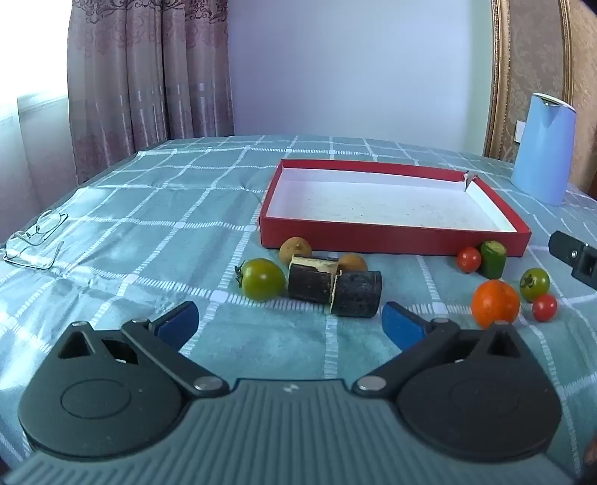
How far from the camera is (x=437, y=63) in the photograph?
2.849 ft

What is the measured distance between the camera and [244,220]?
0.318m

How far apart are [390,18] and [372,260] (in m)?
1.154

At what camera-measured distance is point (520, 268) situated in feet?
0.768

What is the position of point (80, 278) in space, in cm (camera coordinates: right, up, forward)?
(-21.3, -4.2, 21.9)

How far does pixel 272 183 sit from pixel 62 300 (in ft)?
0.872

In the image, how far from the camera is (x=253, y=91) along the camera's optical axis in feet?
4.039

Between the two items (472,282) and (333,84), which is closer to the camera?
(472,282)

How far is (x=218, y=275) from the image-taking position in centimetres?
23.6

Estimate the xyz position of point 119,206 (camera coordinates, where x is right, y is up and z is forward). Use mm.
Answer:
(-257, 45, 358)

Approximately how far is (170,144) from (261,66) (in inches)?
29.44

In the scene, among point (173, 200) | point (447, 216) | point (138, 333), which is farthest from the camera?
point (173, 200)

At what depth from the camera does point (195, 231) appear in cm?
29.8

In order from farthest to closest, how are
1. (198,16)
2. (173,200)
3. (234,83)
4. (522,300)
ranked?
(234,83) → (198,16) → (173,200) → (522,300)

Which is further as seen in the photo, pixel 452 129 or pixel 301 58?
pixel 301 58

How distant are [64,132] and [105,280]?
71.6cm

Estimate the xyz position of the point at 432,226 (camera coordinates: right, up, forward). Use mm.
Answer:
(172, 12, 308)

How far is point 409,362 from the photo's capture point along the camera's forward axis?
6.7 centimetres

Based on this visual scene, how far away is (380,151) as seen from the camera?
594 mm

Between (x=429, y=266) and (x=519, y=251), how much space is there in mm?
134

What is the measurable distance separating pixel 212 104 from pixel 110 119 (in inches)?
23.07

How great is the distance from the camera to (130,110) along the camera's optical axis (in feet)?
2.579

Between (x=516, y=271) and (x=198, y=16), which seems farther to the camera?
(x=198, y=16)
